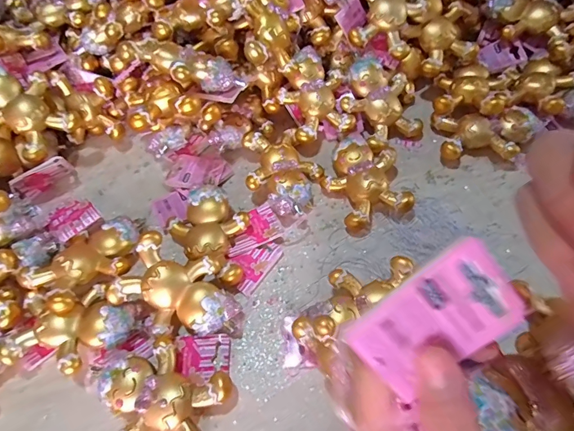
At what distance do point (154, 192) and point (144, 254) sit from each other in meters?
0.124

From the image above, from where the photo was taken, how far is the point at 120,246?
39.7 cm

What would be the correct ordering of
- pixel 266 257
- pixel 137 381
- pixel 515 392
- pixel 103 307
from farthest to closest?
pixel 266 257 → pixel 103 307 → pixel 137 381 → pixel 515 392

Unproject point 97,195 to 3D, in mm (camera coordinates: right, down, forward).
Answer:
(-217, -23, 460)

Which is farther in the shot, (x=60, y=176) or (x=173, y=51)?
(x=60, y=176)

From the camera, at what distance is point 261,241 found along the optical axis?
404 mm

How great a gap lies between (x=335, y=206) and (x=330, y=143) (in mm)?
87

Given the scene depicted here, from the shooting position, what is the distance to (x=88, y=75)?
0.482 metres

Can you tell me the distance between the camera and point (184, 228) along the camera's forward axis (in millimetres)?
409

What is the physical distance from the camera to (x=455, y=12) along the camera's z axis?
18.58 inches

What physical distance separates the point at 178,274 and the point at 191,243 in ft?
0.137

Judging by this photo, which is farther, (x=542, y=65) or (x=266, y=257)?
(x=542, y=65)

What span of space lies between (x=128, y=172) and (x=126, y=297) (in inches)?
6.93

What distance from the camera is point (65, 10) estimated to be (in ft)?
1.611

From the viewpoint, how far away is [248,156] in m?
0.481

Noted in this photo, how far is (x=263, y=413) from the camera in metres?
0.331

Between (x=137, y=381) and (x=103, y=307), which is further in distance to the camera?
(x=103, y=307)

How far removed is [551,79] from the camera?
17.97 inches

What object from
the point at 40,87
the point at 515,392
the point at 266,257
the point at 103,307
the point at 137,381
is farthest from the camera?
the point at 40,87

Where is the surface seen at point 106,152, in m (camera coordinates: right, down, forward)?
(-0.224, -0.078, 0.497)

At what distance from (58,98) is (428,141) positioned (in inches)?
17.03

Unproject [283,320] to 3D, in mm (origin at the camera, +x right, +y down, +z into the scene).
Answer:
(-3, 97, 370)

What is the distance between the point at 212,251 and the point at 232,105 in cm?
19.1
